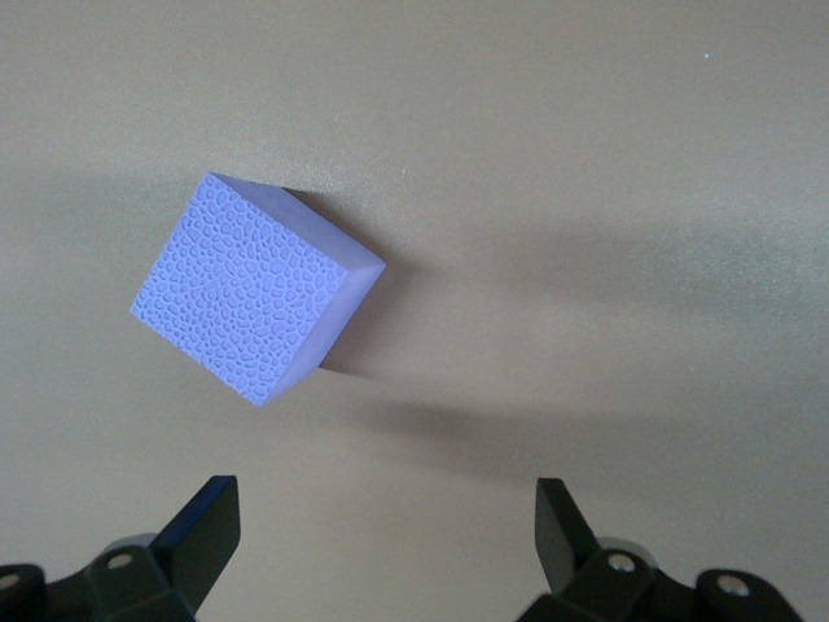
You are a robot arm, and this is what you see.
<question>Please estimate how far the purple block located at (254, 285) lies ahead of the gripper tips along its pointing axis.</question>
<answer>0.011 m</answer>
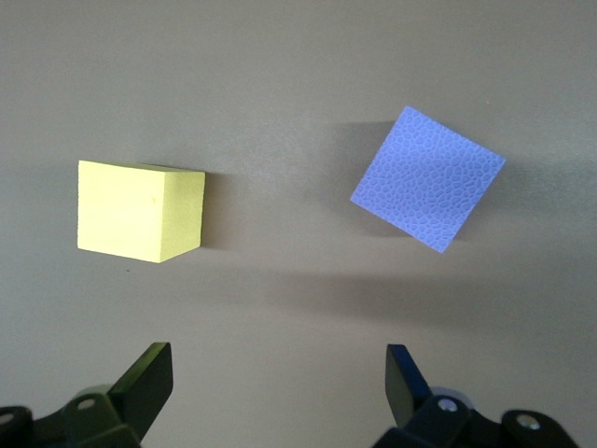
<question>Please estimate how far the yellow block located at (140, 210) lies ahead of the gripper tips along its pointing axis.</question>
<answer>0.072 m</answer>
